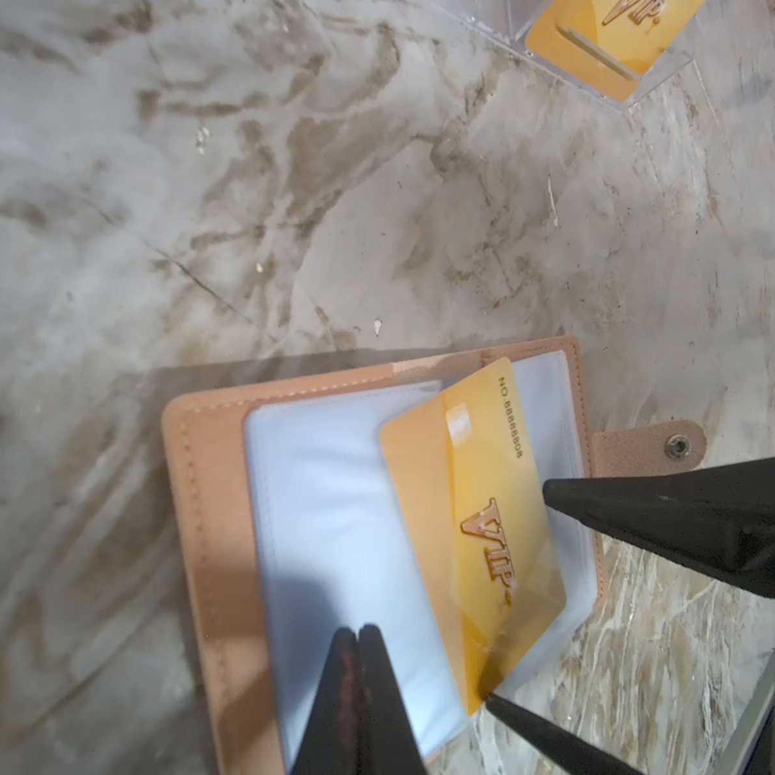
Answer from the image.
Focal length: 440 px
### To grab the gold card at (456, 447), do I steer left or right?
Confirmed: right.

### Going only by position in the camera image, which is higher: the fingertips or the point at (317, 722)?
In the camera image, the fingertips appear higher than the point at (317, 722).

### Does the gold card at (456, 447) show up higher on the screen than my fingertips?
Yes.

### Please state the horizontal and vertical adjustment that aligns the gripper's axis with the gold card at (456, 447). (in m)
You'd move 0.028 m right and 0.022 m up.

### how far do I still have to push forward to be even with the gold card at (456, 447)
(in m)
Estimated 0.042 m.

